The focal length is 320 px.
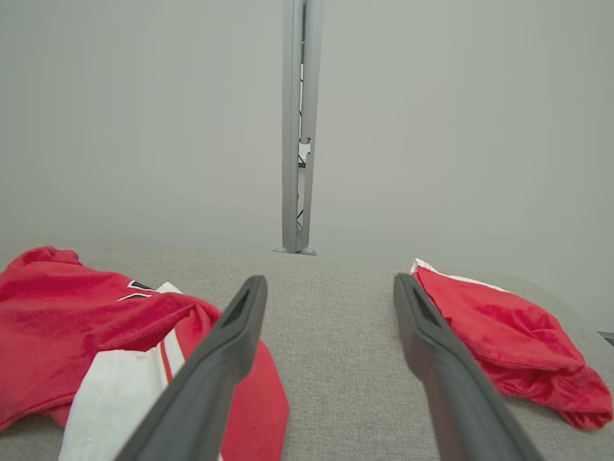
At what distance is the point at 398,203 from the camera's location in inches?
29.37

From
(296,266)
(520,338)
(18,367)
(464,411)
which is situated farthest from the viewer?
(296,266)

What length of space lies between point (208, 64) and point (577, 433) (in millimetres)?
790

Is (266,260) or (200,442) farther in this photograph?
(266,260)

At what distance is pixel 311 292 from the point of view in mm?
371

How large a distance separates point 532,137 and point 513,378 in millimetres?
628

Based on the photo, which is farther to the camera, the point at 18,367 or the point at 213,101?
the point at 213,101

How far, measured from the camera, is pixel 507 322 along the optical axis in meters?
0.295

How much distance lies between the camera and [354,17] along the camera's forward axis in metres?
0.632

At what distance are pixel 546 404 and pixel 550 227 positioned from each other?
65.8cm

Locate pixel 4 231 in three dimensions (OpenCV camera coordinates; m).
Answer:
(-0.792, 0.003, 0.845)

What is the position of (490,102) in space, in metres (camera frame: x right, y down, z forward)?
(0.381, -0.267, 0.655)

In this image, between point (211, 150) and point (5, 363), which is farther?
point (211, 150)

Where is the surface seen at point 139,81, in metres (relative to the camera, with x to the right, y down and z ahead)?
(-0.350, -0.310, 0.699)

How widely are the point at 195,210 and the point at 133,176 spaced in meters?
0.156

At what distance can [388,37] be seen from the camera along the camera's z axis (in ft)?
2.092

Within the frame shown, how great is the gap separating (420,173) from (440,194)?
0.230 feet

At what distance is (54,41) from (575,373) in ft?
3.257

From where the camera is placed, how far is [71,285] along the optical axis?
0.313m

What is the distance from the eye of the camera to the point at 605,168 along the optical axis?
66.7 cm

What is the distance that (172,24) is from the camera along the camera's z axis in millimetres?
656

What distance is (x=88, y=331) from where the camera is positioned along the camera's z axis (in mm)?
236

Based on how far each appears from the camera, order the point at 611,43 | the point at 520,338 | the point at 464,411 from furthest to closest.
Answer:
the point at 611,43, the point at 520,338, the point at 464,411
